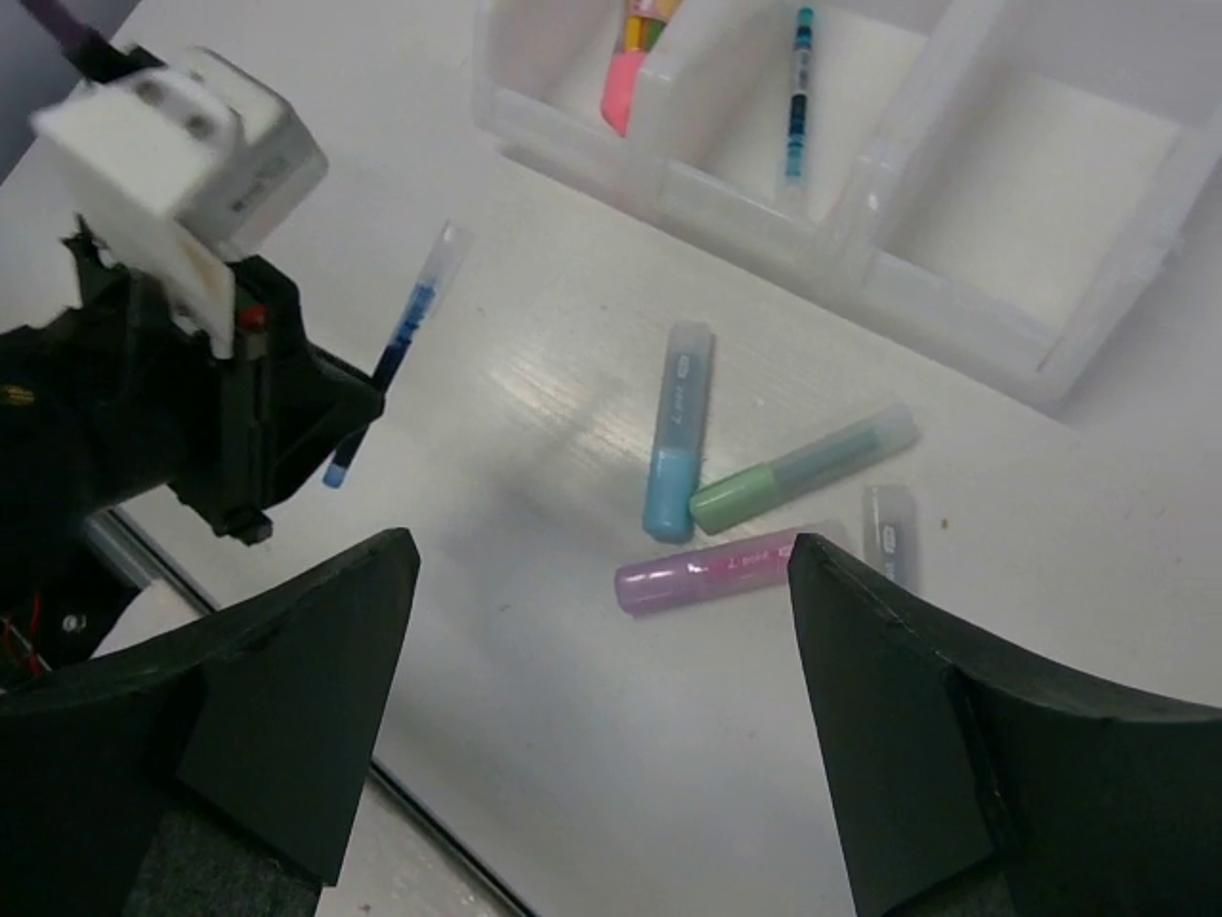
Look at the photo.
the blue marker near (690, 348) span across (inches) = 1.0
the white translucent tray near (1016, 153) range from camera (inches) = 15.7
the blue marker near (690, 348) size along longest axis (inches) = 4.7
the white translucent tray near (1016, 153) to the blue marker near (690, 348) straight line (inches) = 8.0
